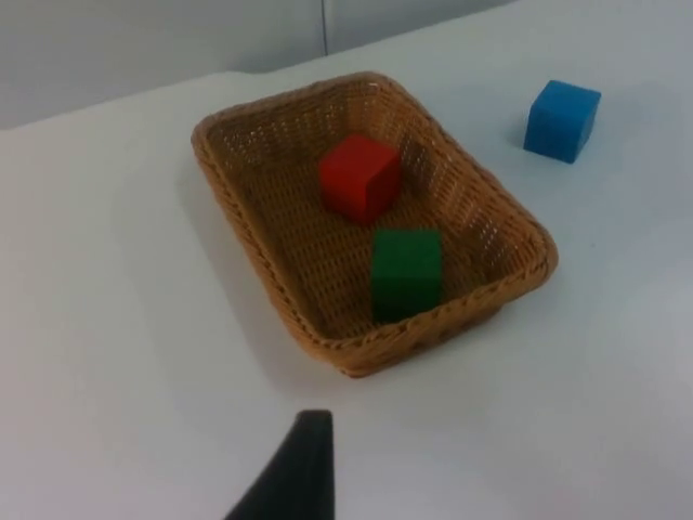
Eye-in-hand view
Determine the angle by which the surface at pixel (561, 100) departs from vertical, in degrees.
89°

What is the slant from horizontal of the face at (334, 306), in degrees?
1°

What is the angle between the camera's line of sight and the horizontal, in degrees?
47°

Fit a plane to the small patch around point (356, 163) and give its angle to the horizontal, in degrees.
3°

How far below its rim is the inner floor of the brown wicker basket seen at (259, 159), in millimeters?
56 mm

